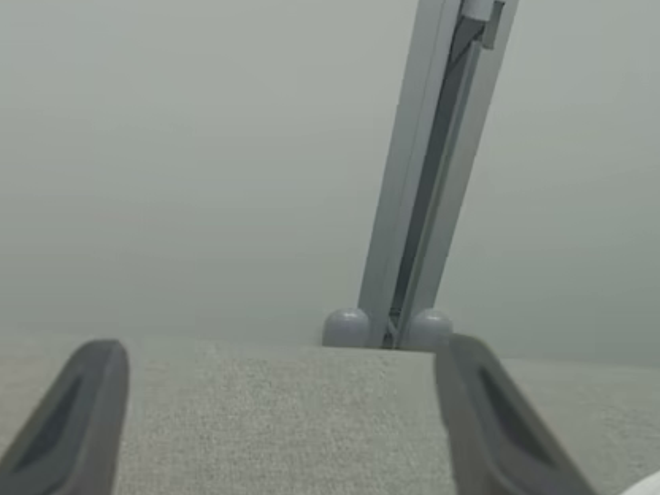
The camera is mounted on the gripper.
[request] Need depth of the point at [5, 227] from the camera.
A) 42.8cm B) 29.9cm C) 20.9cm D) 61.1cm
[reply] D
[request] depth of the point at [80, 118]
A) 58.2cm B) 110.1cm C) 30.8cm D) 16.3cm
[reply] A
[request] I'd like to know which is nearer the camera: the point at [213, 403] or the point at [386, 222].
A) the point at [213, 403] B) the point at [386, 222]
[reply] A
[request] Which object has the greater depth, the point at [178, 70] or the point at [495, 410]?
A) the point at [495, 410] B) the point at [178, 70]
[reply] B
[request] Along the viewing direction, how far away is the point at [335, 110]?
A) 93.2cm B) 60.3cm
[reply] B
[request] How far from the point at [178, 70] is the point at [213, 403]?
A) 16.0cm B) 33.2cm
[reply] B
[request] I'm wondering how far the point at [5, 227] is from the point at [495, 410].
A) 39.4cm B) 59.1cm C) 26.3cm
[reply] B
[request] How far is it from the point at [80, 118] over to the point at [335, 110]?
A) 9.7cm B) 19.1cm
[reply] B
